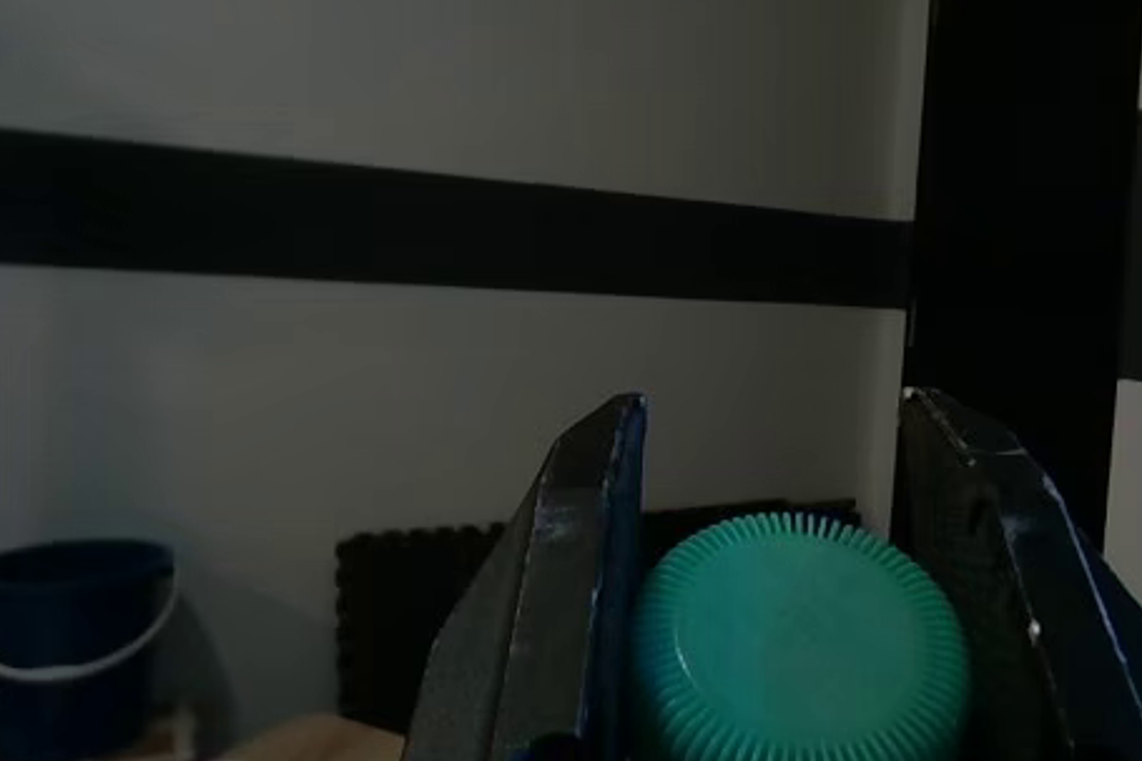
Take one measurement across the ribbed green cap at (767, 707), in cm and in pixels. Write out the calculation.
Actual size ≈ 2.5 cm
Edges: (631, 707), (965, 707)
Apparent size = 965 - 631 = 334 px
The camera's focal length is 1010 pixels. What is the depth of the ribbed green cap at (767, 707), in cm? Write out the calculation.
Distance = focal length · actual size / apparent size = 1010 · 2.5 / 334 = 7.6 cm
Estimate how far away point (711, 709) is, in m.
0.07
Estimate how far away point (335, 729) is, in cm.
78.7
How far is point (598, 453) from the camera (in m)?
0.09
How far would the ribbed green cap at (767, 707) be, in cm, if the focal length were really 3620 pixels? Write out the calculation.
Distance = focal length · actual size / apparent size = 3620 · 2.5 / 334 = 27.1 cm
